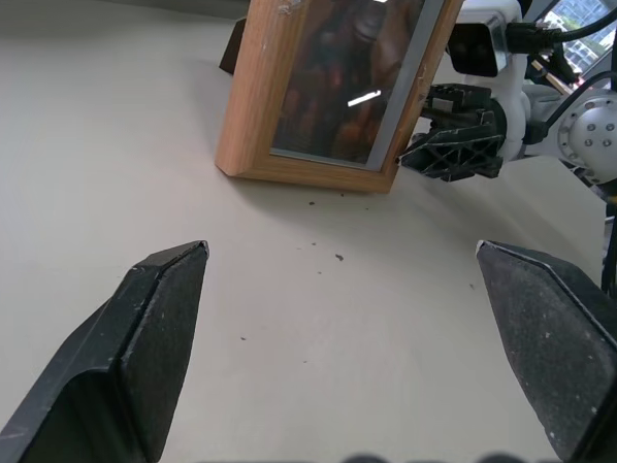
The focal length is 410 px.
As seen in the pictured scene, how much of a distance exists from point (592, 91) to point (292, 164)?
245mm

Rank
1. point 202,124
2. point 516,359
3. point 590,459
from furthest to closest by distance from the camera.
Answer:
point 202,124
point 516,359
point 590,459

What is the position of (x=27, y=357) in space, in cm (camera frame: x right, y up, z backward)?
(-8.9, -4.0, -12.8)

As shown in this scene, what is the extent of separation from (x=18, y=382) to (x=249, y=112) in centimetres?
15.0

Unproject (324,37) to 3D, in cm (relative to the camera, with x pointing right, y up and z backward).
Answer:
(0.8, 10.1, -21.1)

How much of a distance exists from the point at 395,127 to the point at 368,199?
5.2 centimetres

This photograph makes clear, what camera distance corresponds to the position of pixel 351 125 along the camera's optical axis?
252 mm

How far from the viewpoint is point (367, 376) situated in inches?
7.29

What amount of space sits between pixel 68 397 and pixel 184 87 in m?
0.243

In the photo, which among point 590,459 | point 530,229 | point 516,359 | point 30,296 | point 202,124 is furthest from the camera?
point 530,229

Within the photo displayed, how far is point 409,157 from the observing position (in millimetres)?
276

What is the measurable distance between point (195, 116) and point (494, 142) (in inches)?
7.83

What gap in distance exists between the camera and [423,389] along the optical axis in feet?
0.639

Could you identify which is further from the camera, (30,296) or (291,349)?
(291,349)

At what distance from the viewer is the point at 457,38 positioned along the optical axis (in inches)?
11.18

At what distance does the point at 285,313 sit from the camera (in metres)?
0.186

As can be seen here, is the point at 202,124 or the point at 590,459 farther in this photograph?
the point at 202,124

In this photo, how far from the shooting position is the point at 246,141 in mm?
216

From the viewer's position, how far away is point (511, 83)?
28.1 centimetres

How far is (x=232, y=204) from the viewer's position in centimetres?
21.7

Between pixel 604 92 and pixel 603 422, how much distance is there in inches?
13.01

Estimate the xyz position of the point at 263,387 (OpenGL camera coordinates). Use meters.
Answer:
(-0.017, -0.061, -0.157)
